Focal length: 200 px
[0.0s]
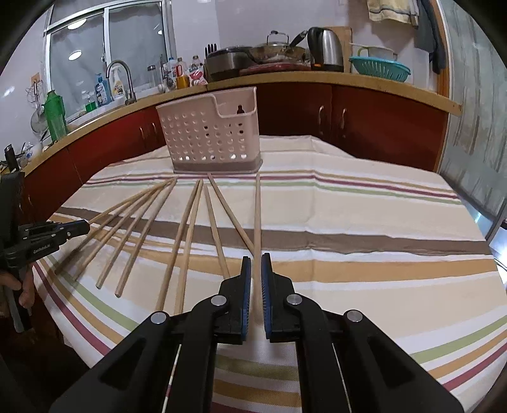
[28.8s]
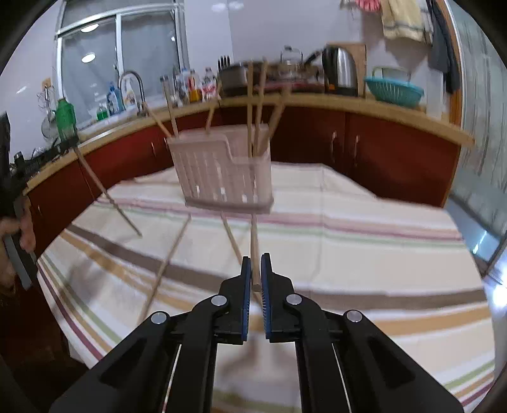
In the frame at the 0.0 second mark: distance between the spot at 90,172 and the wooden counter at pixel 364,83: 1100 millimetres.
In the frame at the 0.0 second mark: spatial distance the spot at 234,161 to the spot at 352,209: 205 millimetres.
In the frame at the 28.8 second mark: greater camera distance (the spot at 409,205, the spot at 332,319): The spot at 409,205.
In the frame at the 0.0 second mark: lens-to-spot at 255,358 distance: 115 millimetres.
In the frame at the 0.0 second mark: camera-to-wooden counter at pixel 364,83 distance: 395 millimetres.
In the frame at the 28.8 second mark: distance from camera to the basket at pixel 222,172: 312 millimetres.
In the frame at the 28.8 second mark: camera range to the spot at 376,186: 537 millimetres.
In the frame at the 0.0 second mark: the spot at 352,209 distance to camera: 232 millimetres.
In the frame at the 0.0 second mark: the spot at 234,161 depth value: 325 millimetres.
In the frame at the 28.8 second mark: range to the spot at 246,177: 307 millimetres.
